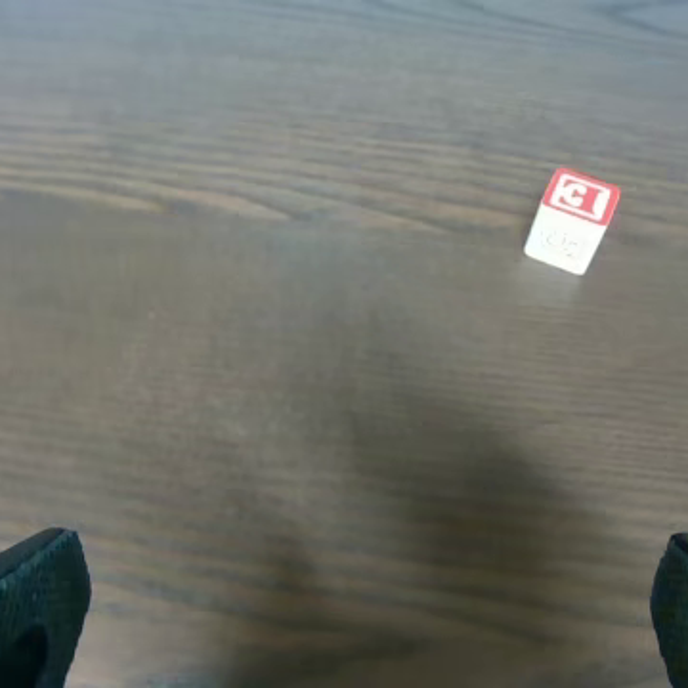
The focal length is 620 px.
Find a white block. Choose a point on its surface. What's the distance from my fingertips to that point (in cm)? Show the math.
Where the fingertips would meet: pixel (361, 564), depth ≈ 9.5 cm
White block: pixel (580, 199), depth ≈ 27.0 cm
Forward = object depth − fingertip depth = 27.0 − 9.5 = 17.5 cm
Right of the fingertips ≈ 9.4 cm
Down from the fingertips ≈ -9.7 cm
Distance = √(forward² + right² + down²) = √(17.5² + 9.4² + (-9.7)²) = 22.1 cm
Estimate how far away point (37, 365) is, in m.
0.24
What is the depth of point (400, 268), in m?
0.28
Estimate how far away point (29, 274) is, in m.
0.26
